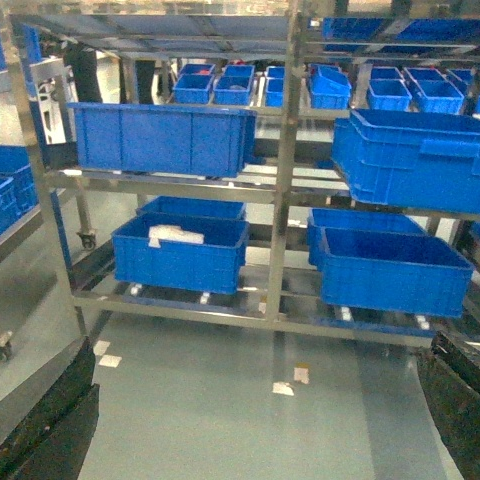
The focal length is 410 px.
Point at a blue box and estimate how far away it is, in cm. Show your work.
Position in the image: (208, 267)
Opposite edges: (114, 247), (242, 258)
Apparent size = √((242 − 114)² + (258 − 247)²) = 128 px
Physical size ≈ 41.6 cm
Distance = focal length × physical size / apparent size = 410 × 41.6 / 128 = 133.2 cm
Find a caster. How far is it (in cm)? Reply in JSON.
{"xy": [1, 354], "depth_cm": 137.8}
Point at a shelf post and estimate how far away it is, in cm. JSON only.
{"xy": [294, 62], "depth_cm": 83.7}
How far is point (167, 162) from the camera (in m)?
1.073
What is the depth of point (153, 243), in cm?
127.7
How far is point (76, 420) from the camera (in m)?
0.091
